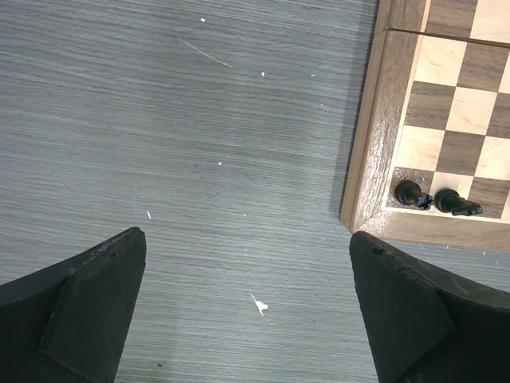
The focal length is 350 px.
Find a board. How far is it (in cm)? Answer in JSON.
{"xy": [472, 104], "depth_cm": 23.6}
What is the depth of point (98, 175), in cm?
26.2
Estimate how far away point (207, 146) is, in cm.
26.1
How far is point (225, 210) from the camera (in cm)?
27.4
